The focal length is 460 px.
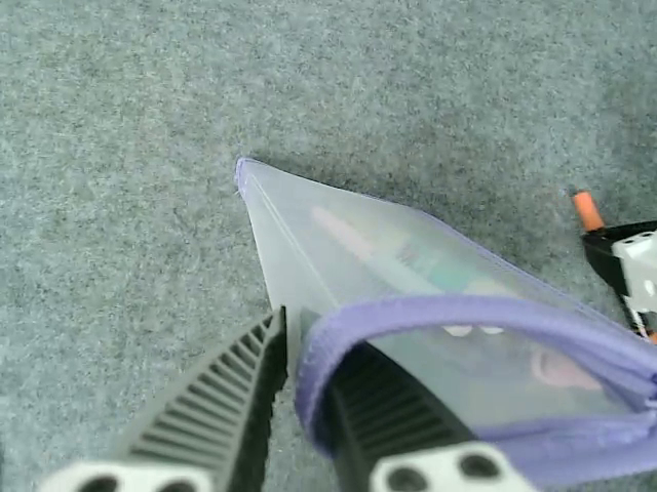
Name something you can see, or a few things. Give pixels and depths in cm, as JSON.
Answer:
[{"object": "cap", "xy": [587, 210], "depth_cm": 32.9}]

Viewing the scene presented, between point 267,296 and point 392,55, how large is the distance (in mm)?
189

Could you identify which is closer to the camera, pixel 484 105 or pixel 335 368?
pixel 335 368

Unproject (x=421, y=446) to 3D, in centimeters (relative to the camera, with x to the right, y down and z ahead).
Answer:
(1.7, 3.6, 8.3)

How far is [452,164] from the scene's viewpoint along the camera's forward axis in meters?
0.33

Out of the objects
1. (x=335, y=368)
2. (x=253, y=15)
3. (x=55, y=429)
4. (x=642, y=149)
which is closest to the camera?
(x=335, y=368)

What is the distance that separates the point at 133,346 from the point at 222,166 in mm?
125

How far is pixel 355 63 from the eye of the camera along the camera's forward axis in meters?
0.32

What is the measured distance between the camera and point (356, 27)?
0.32m

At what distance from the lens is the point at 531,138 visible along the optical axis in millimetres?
335

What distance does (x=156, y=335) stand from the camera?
0.29m

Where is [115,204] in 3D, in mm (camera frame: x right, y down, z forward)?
(-132, -26, 289)

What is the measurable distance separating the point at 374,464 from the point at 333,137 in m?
0.26

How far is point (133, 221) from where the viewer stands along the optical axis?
11.43 inches

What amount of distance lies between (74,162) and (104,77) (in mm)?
58

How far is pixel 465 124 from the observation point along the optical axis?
0.33 meters

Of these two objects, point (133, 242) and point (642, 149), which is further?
point (642, 149)

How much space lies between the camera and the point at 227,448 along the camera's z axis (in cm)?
8.3
